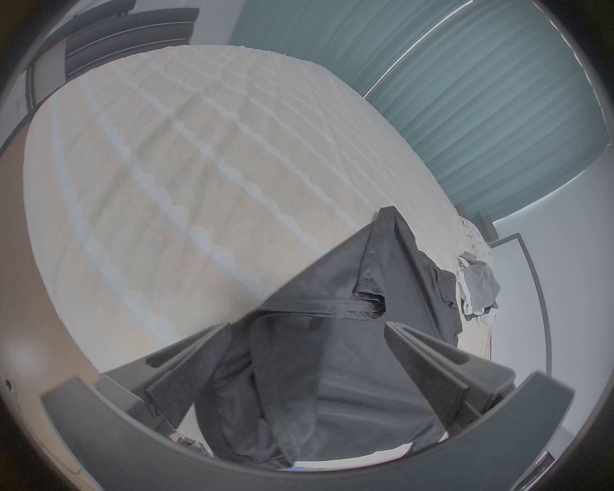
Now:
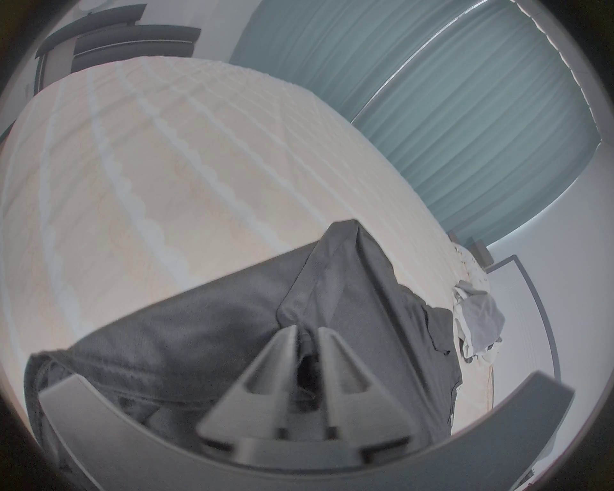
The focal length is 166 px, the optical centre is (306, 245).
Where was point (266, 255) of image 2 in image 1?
[350, 232]
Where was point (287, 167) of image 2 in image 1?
[342, 165]
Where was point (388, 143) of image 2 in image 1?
[400, 118]
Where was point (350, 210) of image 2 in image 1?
[384, 195]
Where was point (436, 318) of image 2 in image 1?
[443, 277]
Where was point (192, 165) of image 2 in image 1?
[290, 170]
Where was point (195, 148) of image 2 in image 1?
[284, 154]
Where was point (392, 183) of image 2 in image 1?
[408, 164]
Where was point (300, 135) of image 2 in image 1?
[339, 129]
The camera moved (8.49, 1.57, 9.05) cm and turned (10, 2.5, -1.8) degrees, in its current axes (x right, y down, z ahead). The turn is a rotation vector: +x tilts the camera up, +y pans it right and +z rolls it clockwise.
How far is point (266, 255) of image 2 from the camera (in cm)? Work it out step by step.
In image 1: (350, 232)
Lens distortion: small
Corrected for the turn = (350, 232) rotated by (-10, -2.5, 1.8) degrees = (342, 262)
Parallax in x = 342 − 266 = 76 px
Pixels from centre = 342 − 306 = 36 px
Depth = (focal length × move right − pixels from centre × move ahead) ÷ parallax = (166 × 8.49 − 36 × 9.05) ÷ 76 = (1409.34 − 325.8) ÷ 76 = 1083.54 ÷ 76 = 14.3 cm
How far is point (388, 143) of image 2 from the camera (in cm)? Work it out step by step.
In image 1: (400, 118)
Lens distortion: too large to triangulate
Estimated depth ≈ 114.4 cm
